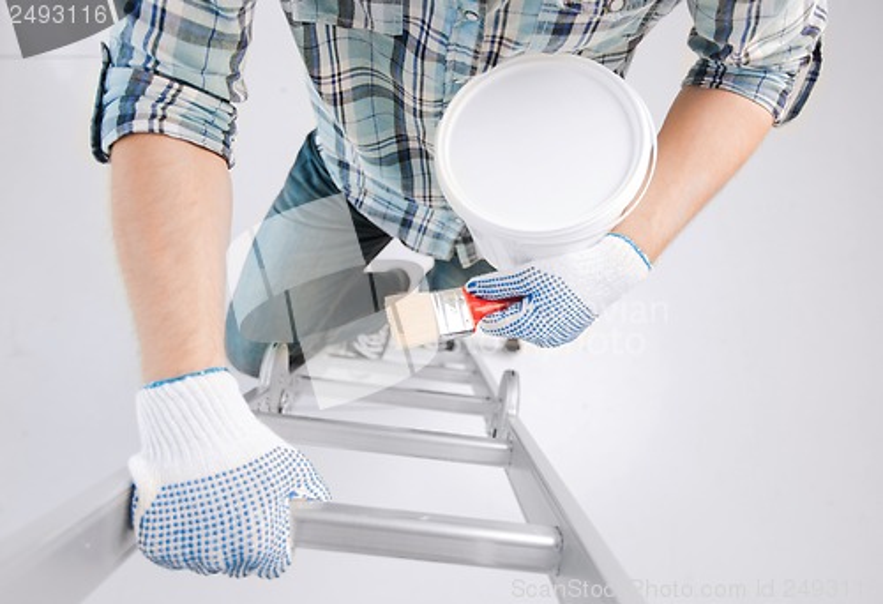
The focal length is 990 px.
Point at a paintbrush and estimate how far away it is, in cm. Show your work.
Position in the image: (437, 315)
Opposite edges: (389, 322), (518, 299)
Size in the image = √((518 − 389)² + (322 − 299)²) = 131 px
Physical size ≈ 12.2 cm
Distance from the camera = focal length × physical size ÷ size in the image = 990 × 12.2 ÷ 131 = 92.2 cm
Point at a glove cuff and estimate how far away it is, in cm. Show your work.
Position in the image: (196, 428)
Opposite edges: (140, 431), (278, 437)
Size in the image = √((278 − 140)² + (437 − 431)²) = 138 px
Physical size ≈ 10.9 cm
Distance from the camera = focal length × physical size ÷ size in the image = 990 × 10.9 ÷ 138 = 78.2 cm
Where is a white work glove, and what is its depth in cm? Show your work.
Position in the image: (214, 481)
Opposite edges: (168, 380), (262, 576)
Size in the image = √((262 − 168)² + (576 − 380)²) = 217 px
Physical size ≈ 17.1 cm
Distance from the camera = focal length × physical size ÷ size in the image = 990 × 17.1 ÷ 217 = 78.0 cm
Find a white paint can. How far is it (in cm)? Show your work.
Position in the image: (544, 156)
Opposite edges: (451, 205), (643, 103)
Size in the image = √((643 − 451)² + (205 − 103)²) = 217 px
Physical size ≈ 19.3 cm
Distance from the camera = focal length × physical size ÷ size in the image = 990 × 19.3 ÷ 217 = 88.1 cm
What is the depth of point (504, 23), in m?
0.934
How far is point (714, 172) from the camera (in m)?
1.043
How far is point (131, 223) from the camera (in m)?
0.823
